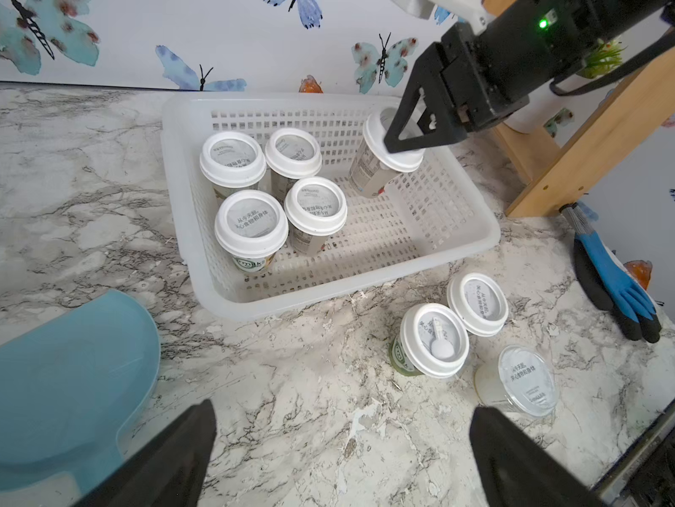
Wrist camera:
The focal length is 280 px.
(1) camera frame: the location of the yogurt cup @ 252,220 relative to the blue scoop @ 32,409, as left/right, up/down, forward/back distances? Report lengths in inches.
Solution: right 6.5, then up 5.9, then forward 1.8
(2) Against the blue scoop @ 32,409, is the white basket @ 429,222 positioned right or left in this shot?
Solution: right
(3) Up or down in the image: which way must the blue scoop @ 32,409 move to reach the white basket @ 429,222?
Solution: up
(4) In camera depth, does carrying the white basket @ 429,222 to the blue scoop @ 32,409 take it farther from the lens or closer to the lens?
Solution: closer
